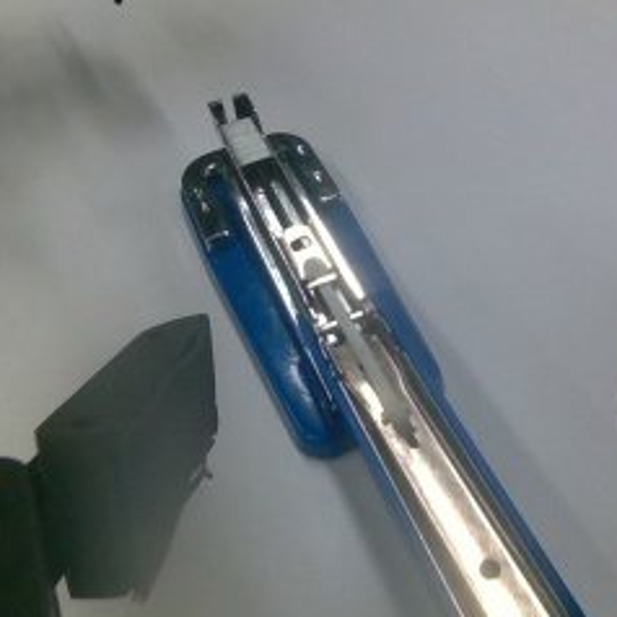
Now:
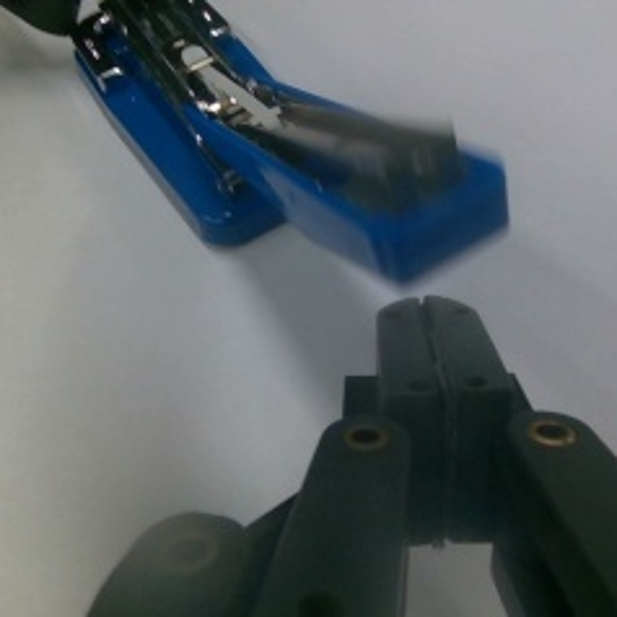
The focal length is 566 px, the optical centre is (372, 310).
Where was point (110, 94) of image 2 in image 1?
[215, 253]
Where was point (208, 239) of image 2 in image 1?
[305, 451]
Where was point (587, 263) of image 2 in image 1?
out of view
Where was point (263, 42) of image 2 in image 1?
[365, 201]
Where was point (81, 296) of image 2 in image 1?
hidden
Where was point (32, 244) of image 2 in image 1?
hidden
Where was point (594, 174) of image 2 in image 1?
out of view
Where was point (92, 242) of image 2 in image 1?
hidden
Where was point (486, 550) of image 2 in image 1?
out of view
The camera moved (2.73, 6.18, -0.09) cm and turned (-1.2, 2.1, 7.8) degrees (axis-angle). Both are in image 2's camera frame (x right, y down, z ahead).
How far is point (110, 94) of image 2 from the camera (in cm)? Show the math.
In image 1: (215, 253)
Lens distortion: small
With the camera's turn undone = (215, 253) rotated by (1.2, -2.1, -7.8) degrees = (185, 264)
Disparity in y = 264 - 94 = 170 px
Pixels from centre = 264 - 310 = -46 px
Depth = (focal length × move down - pixels from centre × move ahead) / disparity = (566 × 6.18 - (-46) × (-0.09)) / 170 = (3497.88 - 4.14) / 170 = 3493.74 / 170 = 20.6 cm
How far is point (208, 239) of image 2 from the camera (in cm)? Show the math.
In image 1: (305, 451)
Lens distortion: small
With the camera's turn undone = (305, 451) rotated by (1.2, -2.1, -7.8) degrees = (303, 448)
Disparity in y = 448 - 239 = 209 px
Pixels from centre = 448 - 310 = 138 px
Depth = (focal length × move down - pixels from centre × move ahead) / disparity = (566 × 6.18 - 138 × (-0.09)) / 209 = (3497.88 - (-12.42)) / 209 = 3510.3 / 209 = 16.8 cm
